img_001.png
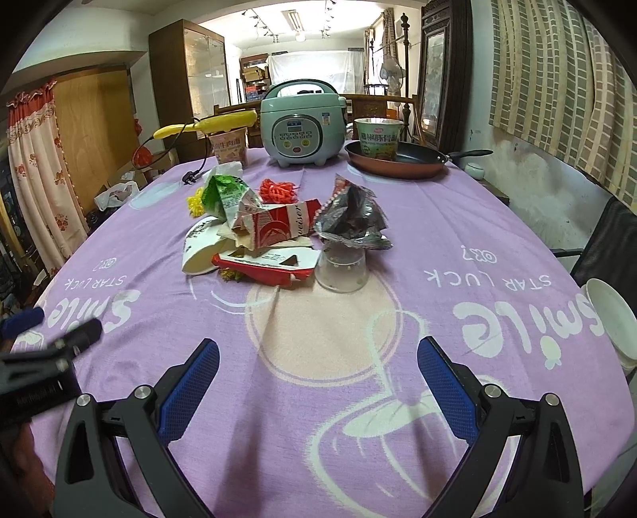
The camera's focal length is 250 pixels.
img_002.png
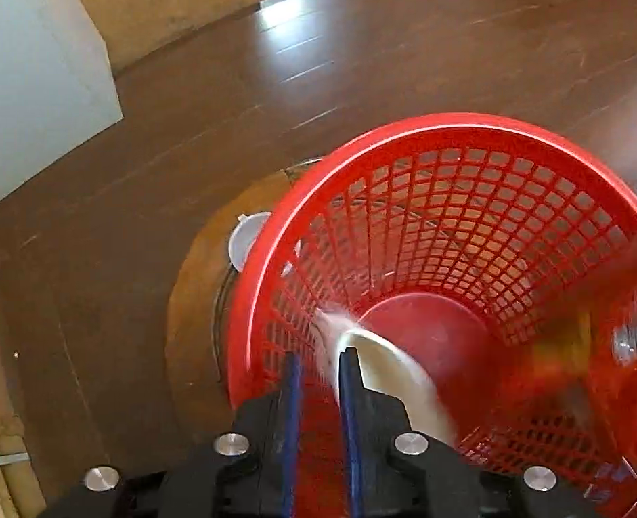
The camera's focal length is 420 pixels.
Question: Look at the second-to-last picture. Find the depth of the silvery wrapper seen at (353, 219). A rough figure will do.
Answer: It's about 22 centimeters away.

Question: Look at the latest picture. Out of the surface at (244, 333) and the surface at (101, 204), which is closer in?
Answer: The nearer one is the surface at (244, 333).

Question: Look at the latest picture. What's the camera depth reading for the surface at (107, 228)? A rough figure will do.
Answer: The surface at (107, 228) sits about 81 centimeters away.

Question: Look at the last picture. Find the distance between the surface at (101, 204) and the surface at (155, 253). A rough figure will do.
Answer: roughly 20 centimeters

